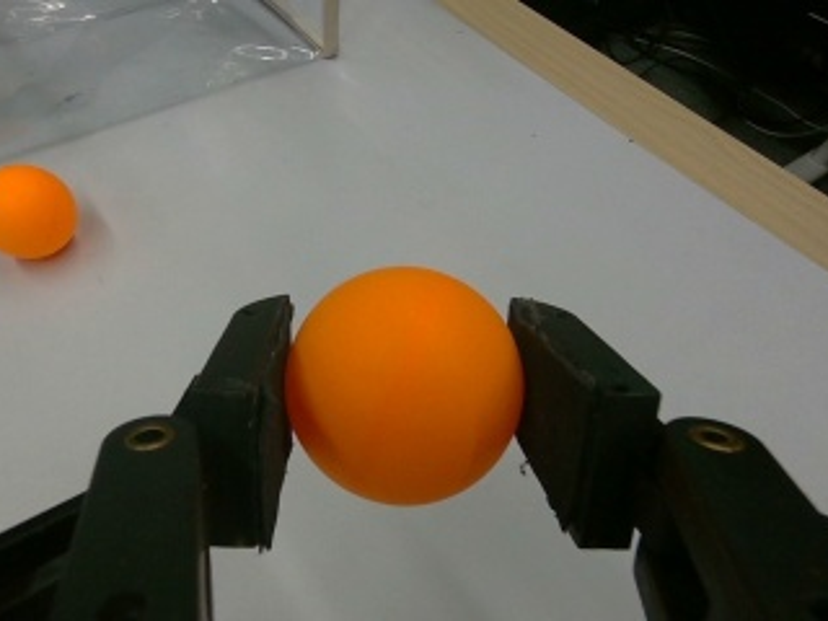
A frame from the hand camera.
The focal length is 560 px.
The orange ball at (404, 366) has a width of 1.5 inches.
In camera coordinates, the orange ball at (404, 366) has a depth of 3.2 inches.
